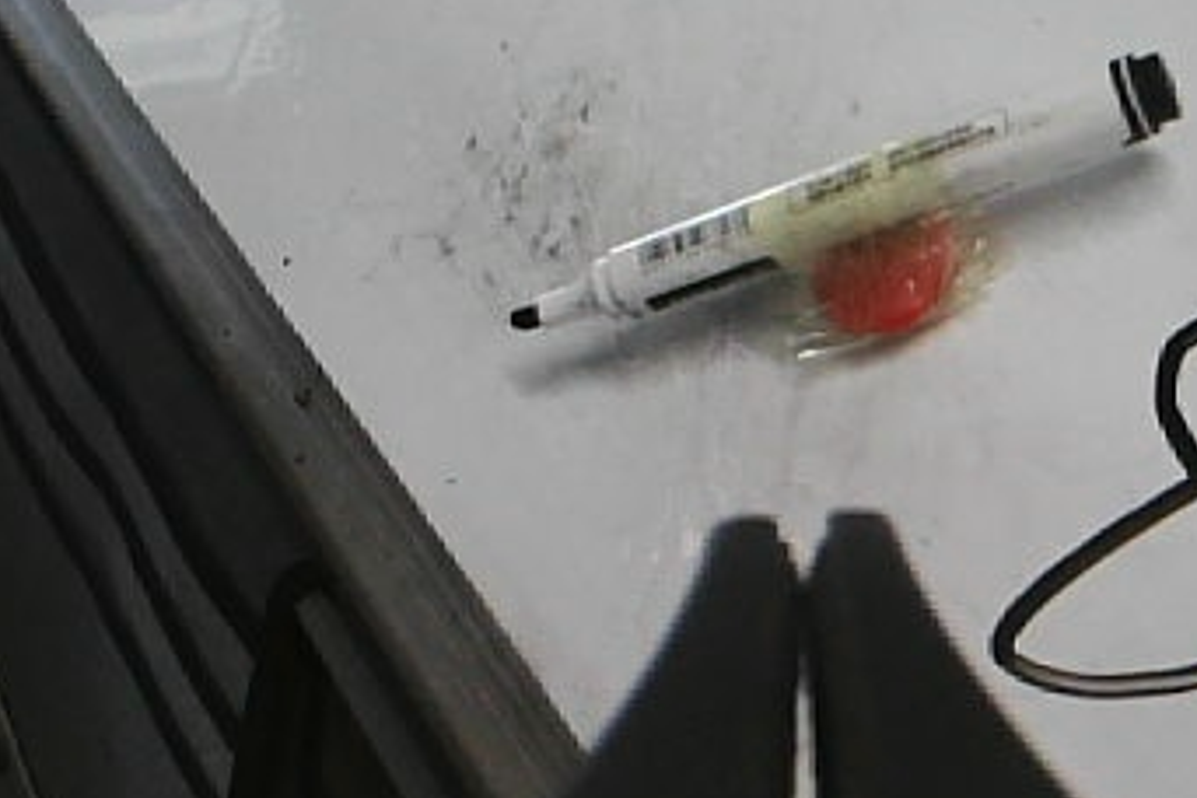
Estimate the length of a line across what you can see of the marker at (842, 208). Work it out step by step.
Actual size ≈ 13.7 cm
Endpoints: (518, 328), (1172, 88)
Apparent size = √((1172 − 518)² + (328 − 88)²) = 697 px
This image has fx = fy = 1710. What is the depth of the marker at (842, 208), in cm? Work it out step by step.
Distance = focal length × actual size ÷ apparent size = 1710 × 13.7 ÷ 697 = 33.6 cm
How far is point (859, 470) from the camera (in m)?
0.31
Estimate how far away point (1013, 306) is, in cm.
31.3
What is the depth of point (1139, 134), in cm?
30.5
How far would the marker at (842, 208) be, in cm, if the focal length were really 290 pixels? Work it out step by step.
Distance = focal length × actual size ÷ apparent size = 290 × 13.7 ÷ 697 = 5.7 cm
